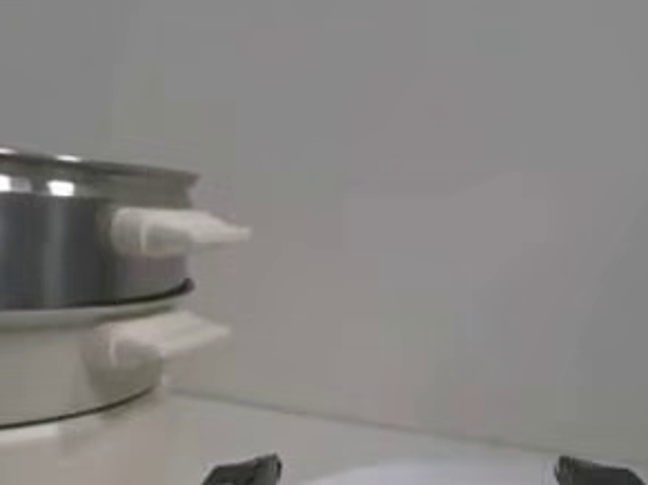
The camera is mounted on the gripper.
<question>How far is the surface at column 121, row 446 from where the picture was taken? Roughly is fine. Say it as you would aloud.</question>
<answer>four hundred fourteen millimetres</answer>
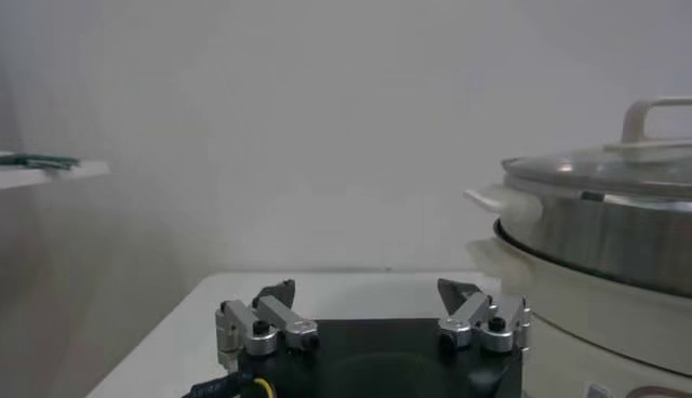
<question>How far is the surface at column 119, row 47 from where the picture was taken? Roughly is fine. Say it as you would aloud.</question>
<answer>five hundred eighty-four millimetres</answer>
